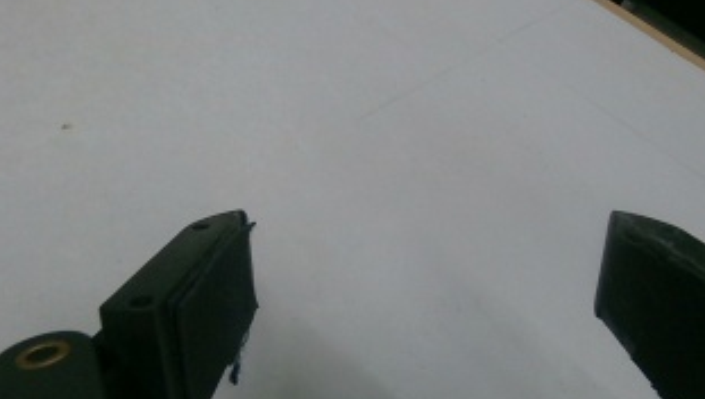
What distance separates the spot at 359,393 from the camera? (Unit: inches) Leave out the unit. 4.8
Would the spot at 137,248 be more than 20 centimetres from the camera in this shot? no
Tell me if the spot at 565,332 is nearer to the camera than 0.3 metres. yes
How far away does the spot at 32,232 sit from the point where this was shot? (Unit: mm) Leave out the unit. 128
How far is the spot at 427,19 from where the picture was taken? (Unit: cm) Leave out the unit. 27.0
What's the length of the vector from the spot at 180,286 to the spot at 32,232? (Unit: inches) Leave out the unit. 3.2
